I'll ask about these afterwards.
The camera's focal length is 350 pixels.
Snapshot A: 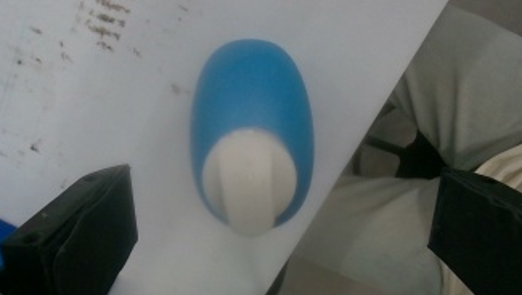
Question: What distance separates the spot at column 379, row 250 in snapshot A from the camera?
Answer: The spot at column 379, row 250 in snapshot A appears at a camera distance of 18 inches.

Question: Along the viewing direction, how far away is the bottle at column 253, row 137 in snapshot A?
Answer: The camera sees the bottle at column 253, row 137 in snapshot A at a depth of 5 inches.

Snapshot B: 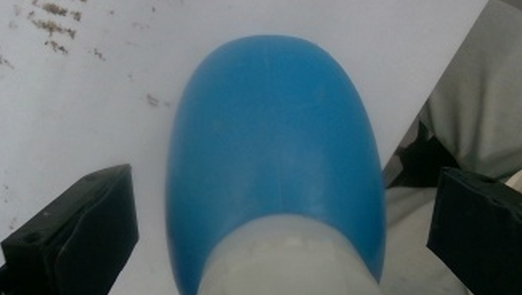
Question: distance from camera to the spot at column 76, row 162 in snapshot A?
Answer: Relative to the camera, the spot at column 76, row 162 in snapshot A sits at a depth of 12 inches.

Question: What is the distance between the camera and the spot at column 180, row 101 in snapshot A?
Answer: Along the camera's viewing axis, the spot at column 180, row 101 in snapshot A is 12 inches out.

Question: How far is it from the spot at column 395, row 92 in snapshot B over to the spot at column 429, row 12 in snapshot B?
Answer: The segment joining the spot at column 395, row 92 in snapshot B and the spot at column 429, row 12 in snapshot B has a length of 2 inches.

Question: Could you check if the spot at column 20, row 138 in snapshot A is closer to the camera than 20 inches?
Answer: yes

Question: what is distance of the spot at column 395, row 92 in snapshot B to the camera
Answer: The depth of the spot at column 395, row 92 in snapshot B is 9 inches.

